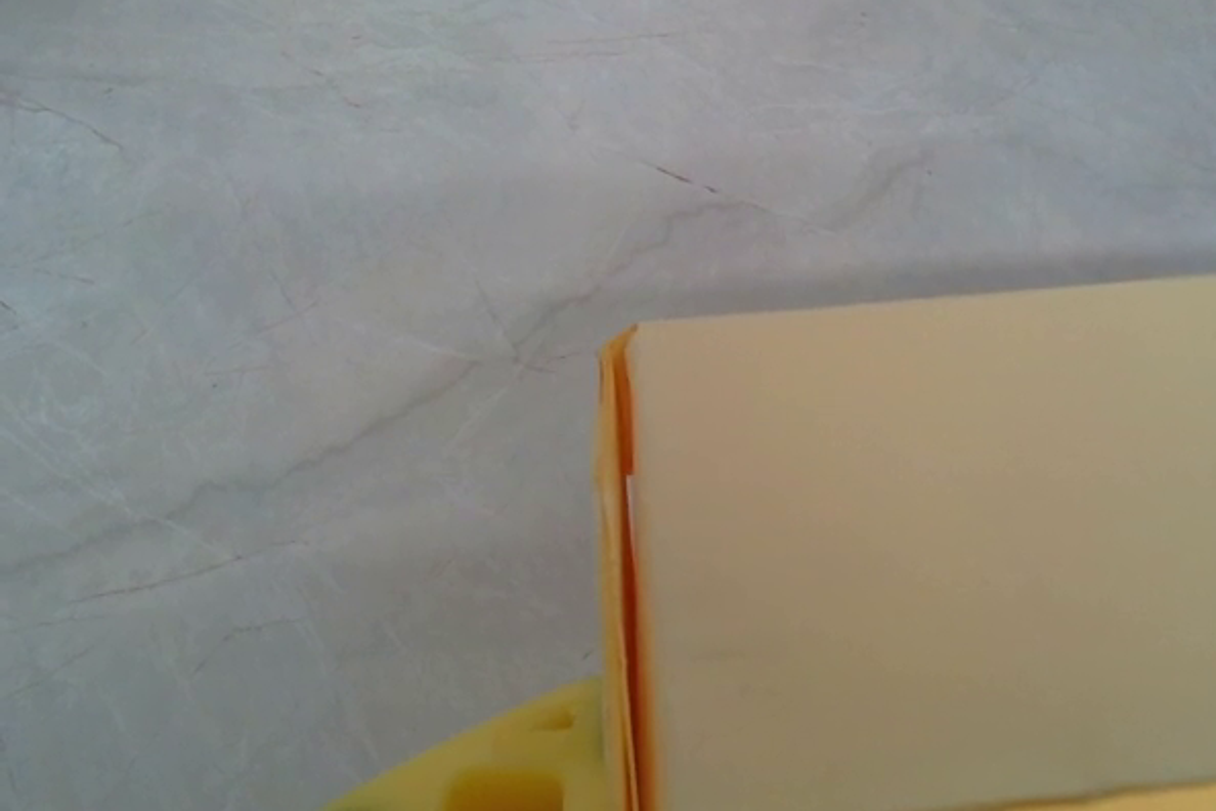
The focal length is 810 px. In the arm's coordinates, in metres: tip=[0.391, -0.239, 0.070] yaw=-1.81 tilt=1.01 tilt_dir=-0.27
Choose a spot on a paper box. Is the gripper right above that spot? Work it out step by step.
Paper box: pixel (963, 545)
Where the gripper would land: (650, 728)
Offset right in the picture ≈ 0.017 m
Offset up in the picture ≈ 0.002 m
Picture right, in the arm's axes = (cos(yaw), sin(yaw)) = (cos(-1.81), sin(-1.81)) = (-0.237, -0.972)
Picture up, in the arm's axes = (-sin(yaw), cos(yaw)) = (0.972, -0.237)
Move = offset right * picture right + offset up * picture up = 0.017 * (-0.237, -0.972) + 0.002 * (0.972, -0.237) = (-0.002, -0.017) m
Goal = tip + move = (0.391, -0.239) + (-0.002, -0.017) = (0.389, -0.256) m
Distance to move = sqrt((-0.002)^2 + (-0.017)^2) = 0.017 m
Lined up (within 0.02 m)? 0.017 < 0.02, so yes
